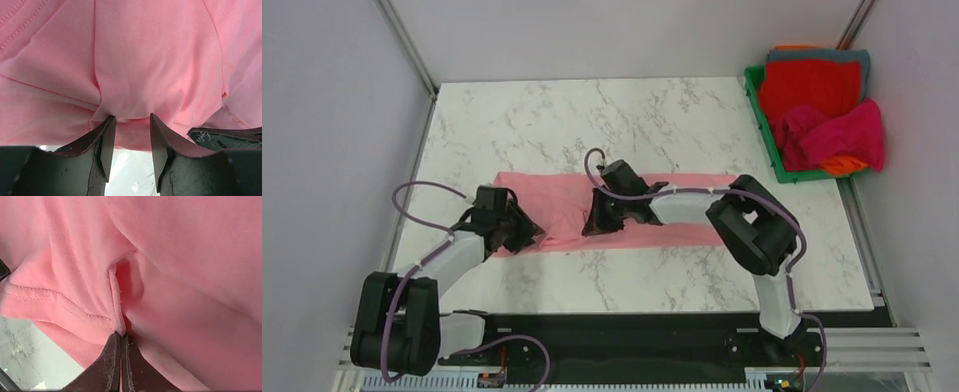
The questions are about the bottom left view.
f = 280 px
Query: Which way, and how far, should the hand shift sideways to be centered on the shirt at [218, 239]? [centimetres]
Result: right: 3.5 centimeters
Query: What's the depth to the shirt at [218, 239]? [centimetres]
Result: 9.7 centimeters
